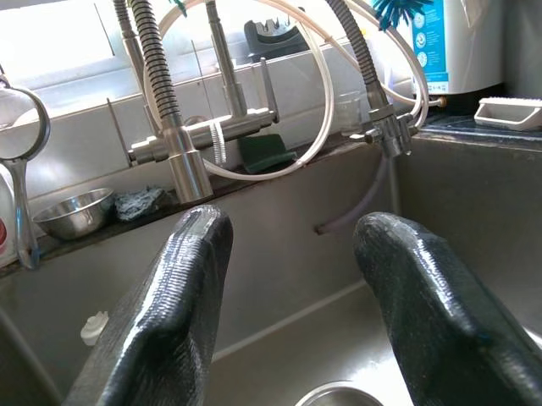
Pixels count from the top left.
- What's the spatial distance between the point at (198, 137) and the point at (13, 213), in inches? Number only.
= 8.2
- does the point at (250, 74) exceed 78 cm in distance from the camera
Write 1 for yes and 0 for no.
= 0
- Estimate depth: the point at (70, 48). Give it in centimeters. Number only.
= 45.1
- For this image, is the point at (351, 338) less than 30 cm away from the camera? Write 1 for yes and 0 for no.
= 0
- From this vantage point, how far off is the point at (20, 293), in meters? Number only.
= 0.350
